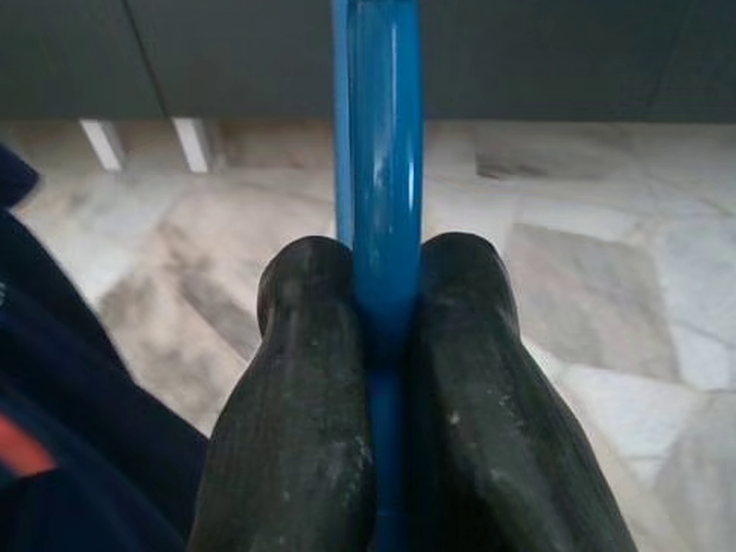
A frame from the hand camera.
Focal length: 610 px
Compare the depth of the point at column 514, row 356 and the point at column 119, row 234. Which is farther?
the point at column 119, row 234
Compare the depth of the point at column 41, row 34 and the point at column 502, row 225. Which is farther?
the point at column 502, row 225
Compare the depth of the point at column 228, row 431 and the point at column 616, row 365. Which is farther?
the point at column 616, row 365
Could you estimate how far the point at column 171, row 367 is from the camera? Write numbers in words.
ninety-four centimetres
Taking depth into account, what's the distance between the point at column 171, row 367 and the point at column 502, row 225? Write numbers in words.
sixty-one centimetres
